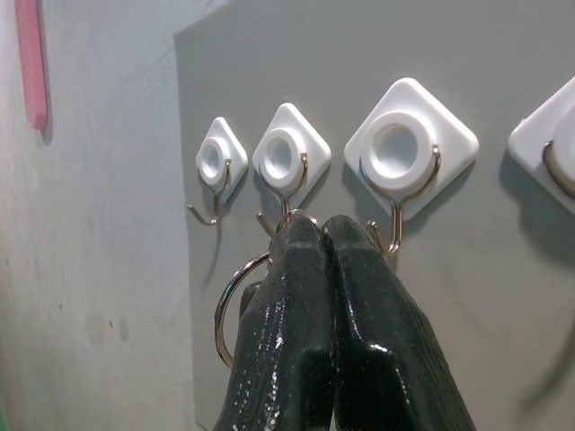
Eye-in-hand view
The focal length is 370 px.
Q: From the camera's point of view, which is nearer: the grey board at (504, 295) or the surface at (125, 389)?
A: Closer: the grey board at (504, 295)
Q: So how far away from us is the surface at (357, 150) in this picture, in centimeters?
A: About 15.1 cm.
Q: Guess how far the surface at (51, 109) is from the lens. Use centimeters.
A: Maybe 46.6 cm.
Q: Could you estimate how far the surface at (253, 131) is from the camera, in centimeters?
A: Estimated at 19.8 cm.
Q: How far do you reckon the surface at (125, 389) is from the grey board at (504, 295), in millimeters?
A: About 405 mm, straight-line.
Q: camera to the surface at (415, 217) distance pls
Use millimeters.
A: 141 mm from the camera.
